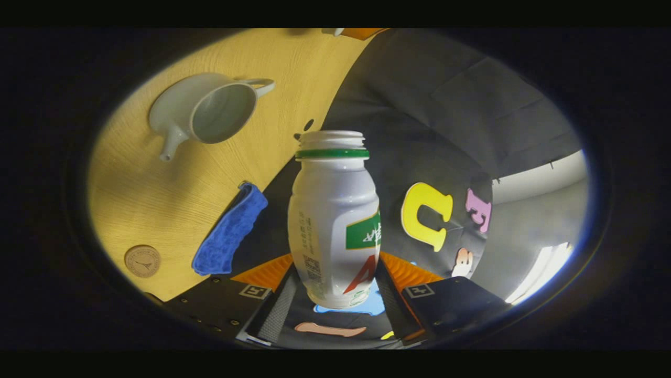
i wonder if the white bottle at (x=334, y=202) is wider than 7.9 cm nope
What depth does the camera see the white bottle at (x=334, y=202) at? 8.2 cm
